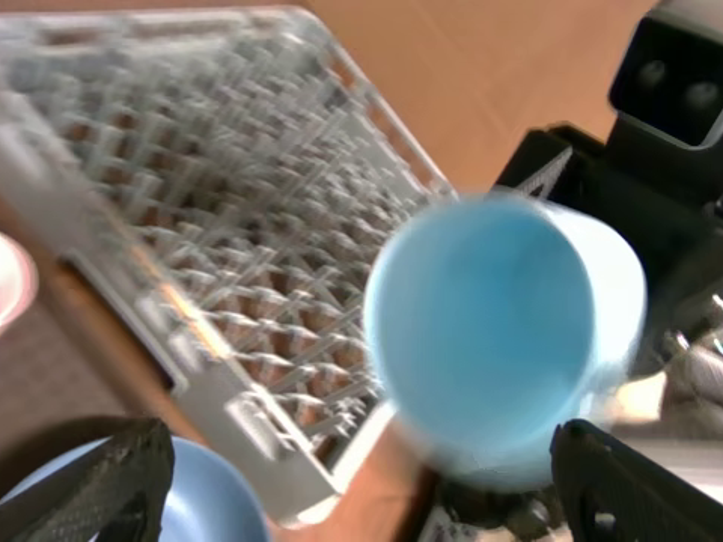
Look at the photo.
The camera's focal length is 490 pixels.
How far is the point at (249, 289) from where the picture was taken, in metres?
0.521 metres
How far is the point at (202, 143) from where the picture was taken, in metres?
0.577 metres
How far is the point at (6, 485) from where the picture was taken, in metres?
0.329 metres
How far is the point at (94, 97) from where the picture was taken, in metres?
0.502 metres
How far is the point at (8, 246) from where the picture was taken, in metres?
0.322 metres
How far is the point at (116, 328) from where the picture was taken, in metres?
0.426 metres
